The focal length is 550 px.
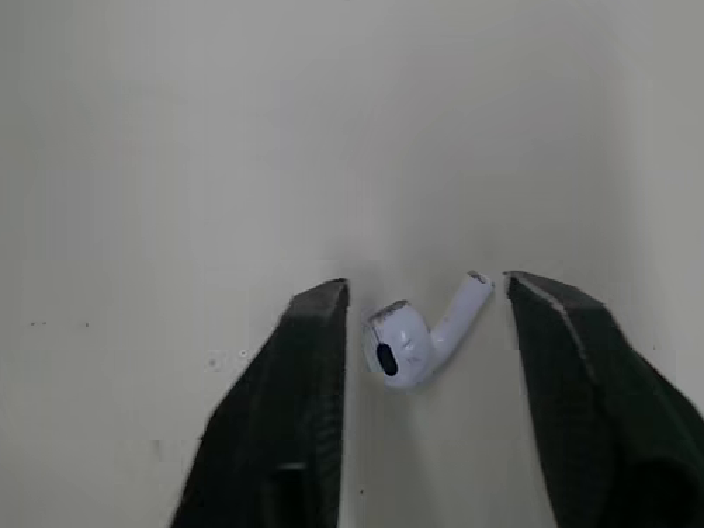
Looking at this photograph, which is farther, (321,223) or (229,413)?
(321,223)

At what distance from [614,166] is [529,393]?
0.206 feet

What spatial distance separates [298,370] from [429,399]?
53 millimetres

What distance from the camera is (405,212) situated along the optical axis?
4.78 inches

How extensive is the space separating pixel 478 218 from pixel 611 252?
32 millimetres

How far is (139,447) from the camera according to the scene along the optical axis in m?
0.125

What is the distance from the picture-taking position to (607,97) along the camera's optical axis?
0.398 feet

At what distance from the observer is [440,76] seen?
0.398 ft

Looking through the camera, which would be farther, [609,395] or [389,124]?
[389,124]

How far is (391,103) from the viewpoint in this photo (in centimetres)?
12.2

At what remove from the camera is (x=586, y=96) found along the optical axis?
12.1 cm

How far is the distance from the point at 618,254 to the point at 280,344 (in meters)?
0.085

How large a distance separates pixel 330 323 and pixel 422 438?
0.048 meters

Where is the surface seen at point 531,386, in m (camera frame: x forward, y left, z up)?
(0.088, -0.029, -0.020)

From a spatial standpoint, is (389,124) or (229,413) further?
(389,124)

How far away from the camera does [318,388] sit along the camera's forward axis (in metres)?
0.071

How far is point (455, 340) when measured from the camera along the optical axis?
115mm

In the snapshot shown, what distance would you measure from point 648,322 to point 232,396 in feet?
0.318

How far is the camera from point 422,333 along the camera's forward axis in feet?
0.364

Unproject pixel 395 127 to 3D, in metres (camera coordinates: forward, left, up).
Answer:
(0.122, -0.010, 0.031)

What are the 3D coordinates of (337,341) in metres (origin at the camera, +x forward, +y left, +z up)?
(0.087, 0.002, -0.012)
